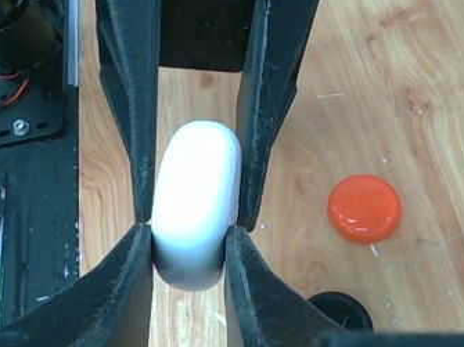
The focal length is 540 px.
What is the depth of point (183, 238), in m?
0.13
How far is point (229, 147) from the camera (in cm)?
14.4
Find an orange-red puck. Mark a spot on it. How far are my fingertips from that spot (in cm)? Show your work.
Where the fingertips would meet: pixel (190, 240), depth ~ 14.9 cm
Orange-red puck: pixel (363, 203), depth ~ 36.5 cm
Ahead = object depth - fingertip depth = 36.5 - 14.9 = 21.6 cm
Right of the fingertips ~ 10.8 cm
Down from the fingertips ~ 0.4 cm
Distance = sqrt(ahead**2 + right**2 + down**2) = sqrt(21.6**2 + 10.8**2 + 0.4**2) = 24.2 cm
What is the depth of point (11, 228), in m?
0.42
